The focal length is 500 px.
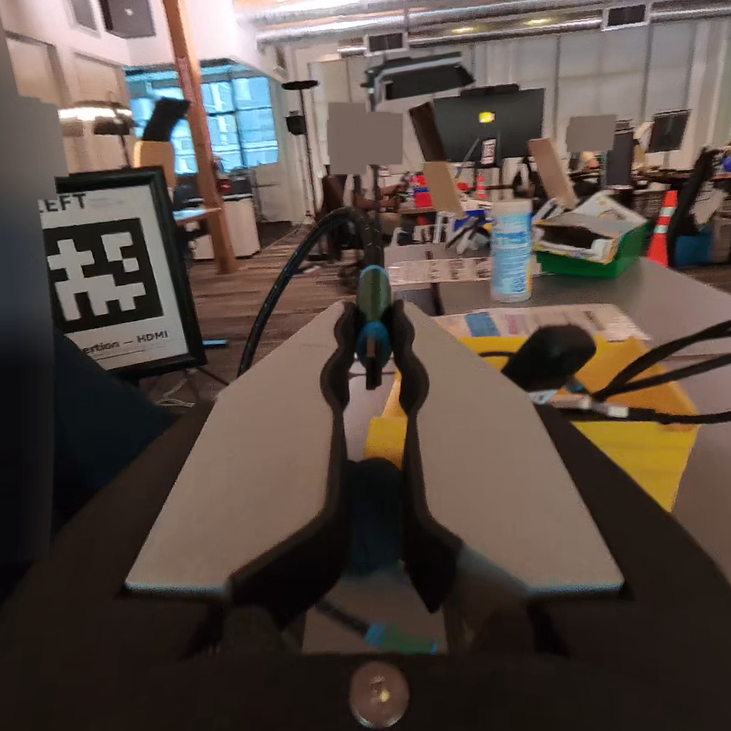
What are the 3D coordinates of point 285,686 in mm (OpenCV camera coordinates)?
(-8, 32, 51)

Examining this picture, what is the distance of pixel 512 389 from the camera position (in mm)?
99

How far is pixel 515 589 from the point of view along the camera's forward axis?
6.4 centimetres

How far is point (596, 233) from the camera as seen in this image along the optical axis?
110.2 cm

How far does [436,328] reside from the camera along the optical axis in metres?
0.12

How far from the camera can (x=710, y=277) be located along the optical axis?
380.9 cm

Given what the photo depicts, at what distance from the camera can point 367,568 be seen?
42.4cm

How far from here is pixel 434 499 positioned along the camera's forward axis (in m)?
0.08

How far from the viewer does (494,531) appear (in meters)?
0.07

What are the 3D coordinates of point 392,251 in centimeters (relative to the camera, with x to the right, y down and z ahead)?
(10.5, -41.6, 179.7)

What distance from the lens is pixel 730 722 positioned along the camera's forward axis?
51 mm

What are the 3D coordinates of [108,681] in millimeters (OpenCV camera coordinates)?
(-28, 34, 56)
